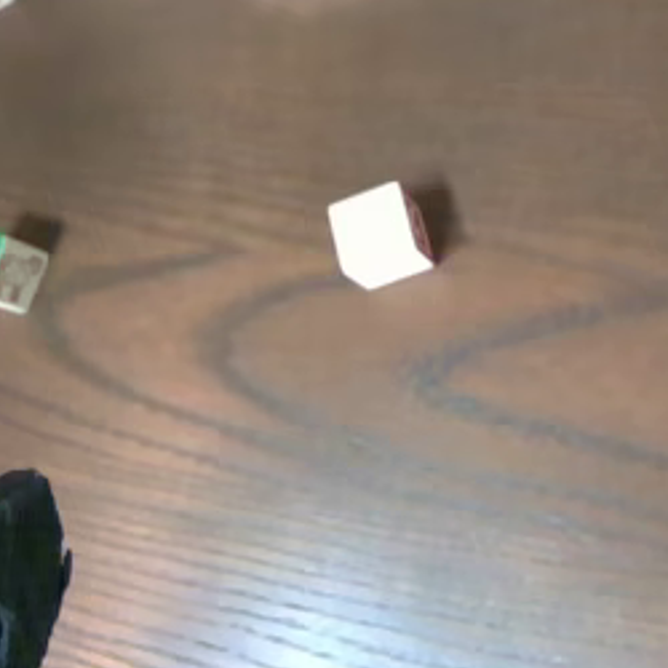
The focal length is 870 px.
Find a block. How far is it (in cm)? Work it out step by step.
Location: (383, 249)
Endpoints: (363, 194), (394, 282)
Span in the image = sqrt((394 - 363)**2 + (282 - 194)**2) = 93 px
Physical span ~ 3.8 cm
Distance = focal length * physical span / span in the image = 870 * 3.8 / 93 = 35.5 cm
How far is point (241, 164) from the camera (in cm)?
40.3
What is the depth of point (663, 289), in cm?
33.2
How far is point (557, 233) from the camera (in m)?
0.35
